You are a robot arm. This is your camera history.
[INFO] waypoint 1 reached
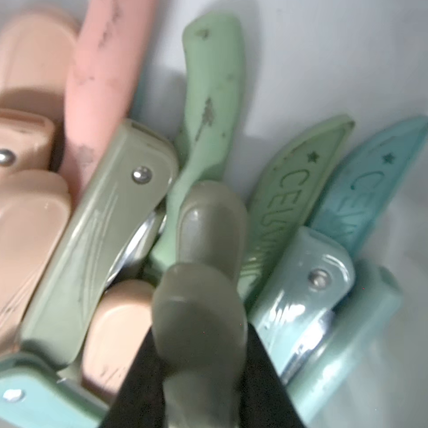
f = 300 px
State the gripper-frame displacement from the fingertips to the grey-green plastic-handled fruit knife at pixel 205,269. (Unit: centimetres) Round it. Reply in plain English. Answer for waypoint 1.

Move 0 cm left, 3 cm up and 0 cm back.

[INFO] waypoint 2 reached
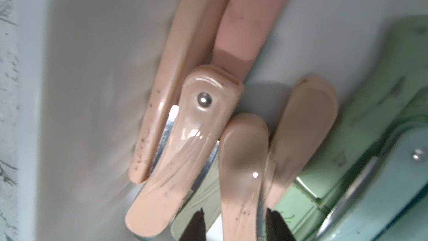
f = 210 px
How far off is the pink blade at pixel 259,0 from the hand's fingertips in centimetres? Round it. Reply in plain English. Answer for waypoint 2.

9 cm in a straight line.

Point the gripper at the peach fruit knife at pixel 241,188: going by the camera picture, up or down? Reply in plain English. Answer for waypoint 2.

Up, as the camera sees it.

